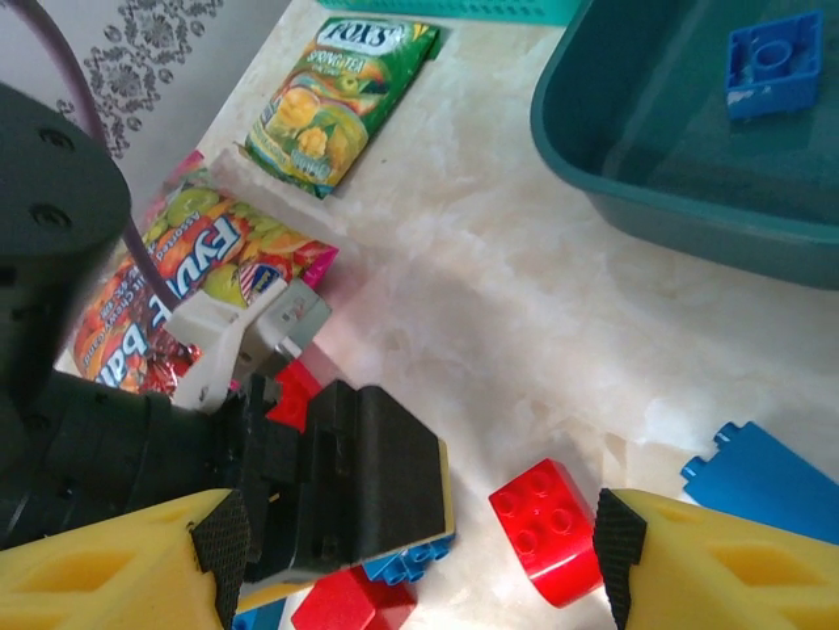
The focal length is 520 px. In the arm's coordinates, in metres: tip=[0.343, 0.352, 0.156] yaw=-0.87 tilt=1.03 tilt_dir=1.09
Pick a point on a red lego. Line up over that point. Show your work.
Red lego: pixel (543, 512)
Spot straight below the gripper: (615, 547)
Gap right in the picture ≈ -0.022 m
Gap up in the picture ≈ 0.013 m
Picture right, in the arm's axes = (cos(yaw), sin(yaw)) = (cos(-0.87), sin(-0.87)) = (0.645, -0.764)
Picture up, in the arm's axes = (-sin(yaw), cos(yaw)) = (0.764, 0.645)
Move = gap right × picture right + gap up × picture up = -0.022 × (0.645, -0.764) + 0.013 × (0.764, 0.645) = (-0.004, 0.025) m
New position = tip + move = (0.343, 0.352) + (-0.004, 0.025) = (0.339, 0.377) m
Distance to move = √((-0.004)² + 0.025²) = 0.025 m
Lined up to begin with (within 0.02 m)? 0.025 ≥ 0.02, so no
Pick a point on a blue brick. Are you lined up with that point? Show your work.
Blue brick: pixel (755, 479)
Spot straight below the gripper: (615, 547)
Gap right in the picture ≈ 0.053 m
Gap up in the picture ≈ 0.017 m
Picture right, in the arm's axes = (cos(yaw), sin(yaw)) = (cos(-0.87), sin(-0.87)) = (0.645, -0.764)
Picture up, in the arm's axes = (-sin(yaw), cos(yaw)) = (0.764, 0.645)
Move = gap right × picture right + gap up × picture up = 0.053 × (0.645, -0.764) + 0.017 × (0.764, 0.645) = (0.047, -0.030) m
New position = tip + move = (0.343, 0.352) + (0.047, -0.030) = (0.390, 0.322) m
Distance to move = √(0.047² + (-0.030)²) = 0.056 m
Lined up (within 0.02 m)? 0.056 ≥ 0.02, so no
